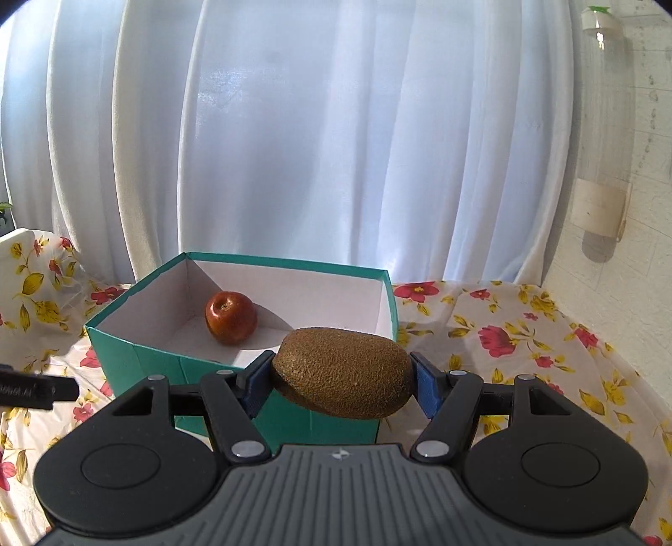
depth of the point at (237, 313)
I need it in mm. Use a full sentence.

Looking through the camera, the point at (237, 313) is about 385 millimetres away.

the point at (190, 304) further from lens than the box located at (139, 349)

yes

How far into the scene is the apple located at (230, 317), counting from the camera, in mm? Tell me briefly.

The depth of the apple located at (230, 317) is 379 millimetres.

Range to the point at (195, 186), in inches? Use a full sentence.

Measured from the camera, the point at (195, 186) is 17.9 inches away.

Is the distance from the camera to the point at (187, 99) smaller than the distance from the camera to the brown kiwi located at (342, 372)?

no

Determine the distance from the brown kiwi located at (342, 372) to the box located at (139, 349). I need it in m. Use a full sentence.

The direct distance between the brown kiwi located at (342, 372) and the box located at (139, 349) works out to 0.198 metres.

